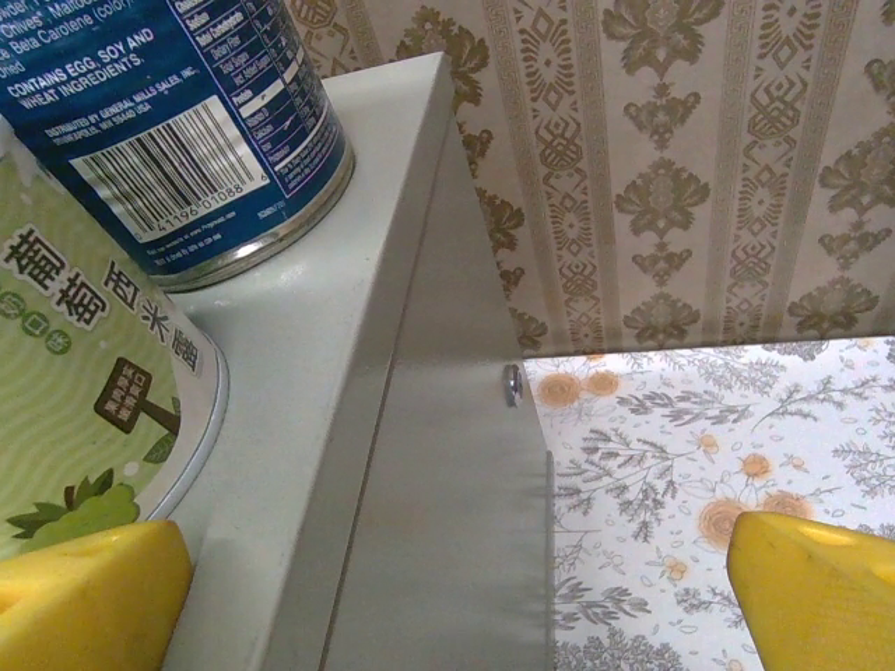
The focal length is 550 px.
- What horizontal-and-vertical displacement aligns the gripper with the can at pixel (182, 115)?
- Shift 0.062 m to the left and 0.065 m up.
